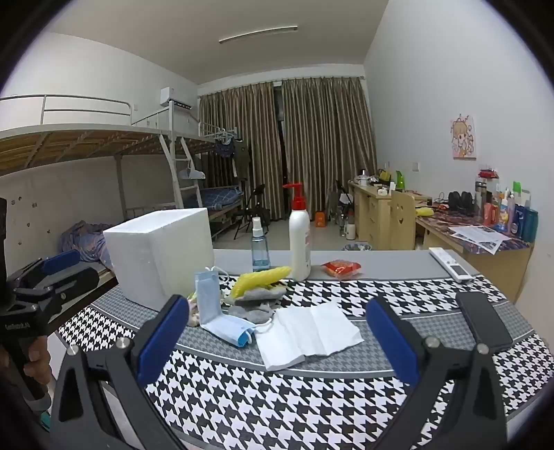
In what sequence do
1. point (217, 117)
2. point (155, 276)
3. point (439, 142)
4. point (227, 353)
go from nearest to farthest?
1. point (227, 353)
2. point (155, 276)
3. point (439, 142)
4. point (217, 117)

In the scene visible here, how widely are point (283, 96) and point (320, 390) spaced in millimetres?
4221

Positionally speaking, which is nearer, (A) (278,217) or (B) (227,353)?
(B) (227,353)

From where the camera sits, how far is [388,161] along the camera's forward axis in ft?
9.065

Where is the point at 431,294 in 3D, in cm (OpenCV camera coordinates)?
(30.5, 11.7, 32.8)

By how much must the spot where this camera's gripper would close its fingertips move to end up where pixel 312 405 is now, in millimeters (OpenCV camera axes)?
(37, 147, 44)

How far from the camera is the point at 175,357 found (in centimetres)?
24.3

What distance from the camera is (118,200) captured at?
2.115 m

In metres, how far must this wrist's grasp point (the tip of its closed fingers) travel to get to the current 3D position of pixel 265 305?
0.234

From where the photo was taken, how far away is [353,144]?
3.433 m

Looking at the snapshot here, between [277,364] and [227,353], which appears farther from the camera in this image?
[227,353]

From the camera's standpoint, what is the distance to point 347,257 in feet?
1.750

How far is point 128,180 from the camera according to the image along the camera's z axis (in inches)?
89.79

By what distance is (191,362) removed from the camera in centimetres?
23.8

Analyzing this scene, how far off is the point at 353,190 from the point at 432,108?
6.413 ft

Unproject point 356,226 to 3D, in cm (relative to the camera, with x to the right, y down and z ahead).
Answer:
(109.5, -12.1, 280.2)

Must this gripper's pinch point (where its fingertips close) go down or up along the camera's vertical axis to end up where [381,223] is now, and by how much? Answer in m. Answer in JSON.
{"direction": "up", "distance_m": 0.145}

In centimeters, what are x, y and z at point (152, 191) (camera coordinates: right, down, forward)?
(-188.3, -66.2, 277.2)

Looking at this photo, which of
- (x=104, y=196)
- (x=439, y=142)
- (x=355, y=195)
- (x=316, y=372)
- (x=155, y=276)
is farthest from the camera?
(x=355, y=195)

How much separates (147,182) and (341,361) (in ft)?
10.773

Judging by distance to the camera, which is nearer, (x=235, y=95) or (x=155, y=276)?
(x=155, y=276)

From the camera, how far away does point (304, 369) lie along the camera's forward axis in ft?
0.741

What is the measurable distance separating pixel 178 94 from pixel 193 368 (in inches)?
171.86

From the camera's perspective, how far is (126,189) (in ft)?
7.378

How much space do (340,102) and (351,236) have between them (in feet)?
8.139

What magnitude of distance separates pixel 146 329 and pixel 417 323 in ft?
1.170

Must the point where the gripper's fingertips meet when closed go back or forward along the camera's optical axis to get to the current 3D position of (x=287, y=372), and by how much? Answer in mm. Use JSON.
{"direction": "forward", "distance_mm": 94}
